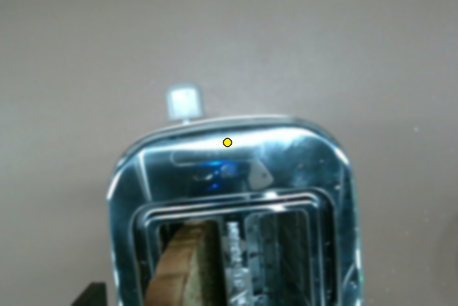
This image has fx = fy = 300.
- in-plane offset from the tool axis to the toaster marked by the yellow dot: Right: 0.018 meters and up: 0.081 meters
